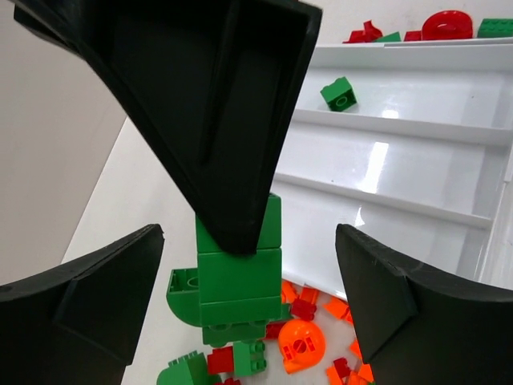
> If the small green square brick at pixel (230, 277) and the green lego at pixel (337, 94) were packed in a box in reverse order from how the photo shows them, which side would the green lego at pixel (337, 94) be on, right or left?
left
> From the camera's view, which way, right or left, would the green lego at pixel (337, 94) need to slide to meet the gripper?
left
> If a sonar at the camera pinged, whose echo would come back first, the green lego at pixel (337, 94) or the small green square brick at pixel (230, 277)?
the small green square brick
